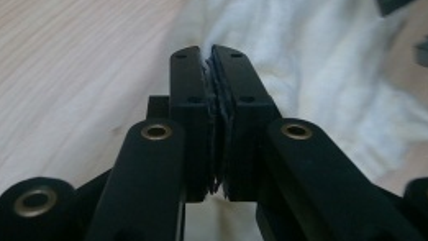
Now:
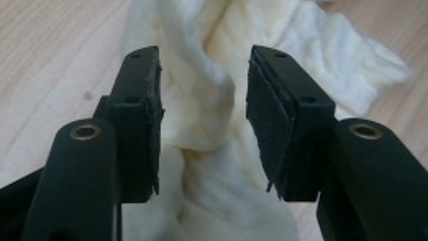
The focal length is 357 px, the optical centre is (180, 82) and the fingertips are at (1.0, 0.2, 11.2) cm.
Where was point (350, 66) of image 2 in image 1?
[380, 120]
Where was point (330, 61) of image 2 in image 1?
[364, 115]
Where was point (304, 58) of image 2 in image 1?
[333, 108]
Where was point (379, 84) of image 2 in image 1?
[408, 140]
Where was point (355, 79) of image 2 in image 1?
[386, 134]
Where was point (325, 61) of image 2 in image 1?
[359, 112]
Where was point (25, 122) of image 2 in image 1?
[53, 154]
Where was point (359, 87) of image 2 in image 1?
[391, 142]
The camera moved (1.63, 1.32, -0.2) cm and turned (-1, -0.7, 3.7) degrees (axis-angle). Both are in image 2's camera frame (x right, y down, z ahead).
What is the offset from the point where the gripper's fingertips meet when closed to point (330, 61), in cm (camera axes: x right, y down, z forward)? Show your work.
Match in image 1: (364, 115)
Lens distortion: small
Without the rotation = (364, 115) rotated by (1, 0.7, -3.7) degrees = (371, 97)
Disparity in x = 371 − 330 = 41 px
Pixels from centre = 371 − 180 = 191 px
Depth = (focal length × move right − pixels from centre × move ahead) ÷ disparity = (357 × 1.63 − 191 × (-0.2)) ÷ 41 = (581.91 − (-38.2)) ÷ 41 = 620.11 ÷ 41 = 15.1 cm
Right of the camera = (x − centre x) × depth ÷ focal length = (330 − 180) × 15.1 ÷ 357 = 6.3 cm
Down from the camera = (y − centre y) × depth ÷ focal length = (61 − 82) × 15.1 ÷ 357 = -0.9 cm
From the fingertips = (right, down, depth) − fingertips = (6.3, -0.9, 15.1) − (1.0, 0.2, 11.2) = (5.3, -1.1, 3.9) cm
If I closed now, would that point be between the fingertips? no
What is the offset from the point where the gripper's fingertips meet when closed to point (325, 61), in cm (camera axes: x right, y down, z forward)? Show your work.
Match in image 1: (359, 112)
Lens distortion: small
Without the rotation = (359, 112) rotated by (1, 0.7, -3.7) degrees = (366, 94)
Disparity in x = 366 − 325 = 41 px
Pixels from centre = 366 − 180 = 186 px
Depth = (focal length × move right − pixels from centre × move ahead) ÷ disparity = (357 × 1.63 − 186 × (-0.2)) ÷ 41 = (581.91 − (-37.2)) ÷ 41 = 619.11 ÷ 41 = 15.1 cm
Right of the camera = (x − centre x) × depth ÷ focal length = (325 − 180) × 15.1 ÷ 357 = 6.1 cm
Down from the camera = (y − centre y) × depth ÷ focal length = (61 − 82) × 15.1 ÷ 357 = -0.9 cm
From the fingertips = (right, down, depth) − fingertips = (6.1, -0.9, 15.1) − (1.0, 0.2, 11.2) = (5.1, -1.1, 3.9) cm
If I closed now, would that point be between the fingertips? no
